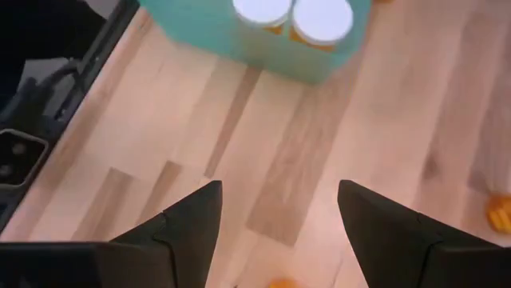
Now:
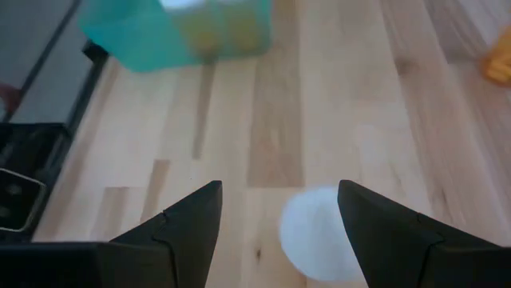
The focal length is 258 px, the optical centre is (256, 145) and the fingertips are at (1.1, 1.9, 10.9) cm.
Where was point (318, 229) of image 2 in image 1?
out of view
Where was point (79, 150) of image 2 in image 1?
[89, 109]
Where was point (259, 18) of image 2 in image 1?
[327, 65]
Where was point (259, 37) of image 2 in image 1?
[318, 74]
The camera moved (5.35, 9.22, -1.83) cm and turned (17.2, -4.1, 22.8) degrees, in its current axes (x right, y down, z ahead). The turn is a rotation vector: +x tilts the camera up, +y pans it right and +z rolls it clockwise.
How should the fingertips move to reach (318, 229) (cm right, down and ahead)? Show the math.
In image 1: out of view, so can't triangulate
Depth by eye ≈ 12.1 cm
Right of the camera = (x - centre x) × depth / focal length = (318 - 256) × 12.1 / 258 = 2.9 cm
Down from the camera = (y - centre y) × depth / focal length = (229 - 145) × 12.1 / 258 = 3.9 cm
Offset = (right, down, depth) - fingertips = (2.9, 3.9, 12.1) - (1.1, 1.9, 10.9) = (1.8, 2.0, 1.2) cm
Is that point where the fingertips would close? no
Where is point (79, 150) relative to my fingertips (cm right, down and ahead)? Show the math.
In image 1: (89, 109)
Lens distortion: small
Corrected for the turn = (89, 109) rotated by (-17.2, 4.1, -22.8) degrees = (122, 249)
Shift in y = 249 - 150 = 99 px
Pixels from centre = 249 - 145 = 104 px
Depth = (focal length × move down - pixels from centre × move ahead) / shift = (258 × 9.22 - 104 × (-1.83)) / 99 = (2378.76 - (-190.32)) / 99 = 2569.08 / 99 = 26.0 cm
Right of the camera ≈ -18.0 cm
Down from the camera ≈ 0.5 cm
Offset = (right, down, depth) - fingertips = (-18.0, 0.5, 26.0) - (1.1, 1.9, 10.9) = (-19.1, -1.4, 15.1) cm
Is that point where the fingertips would close? no
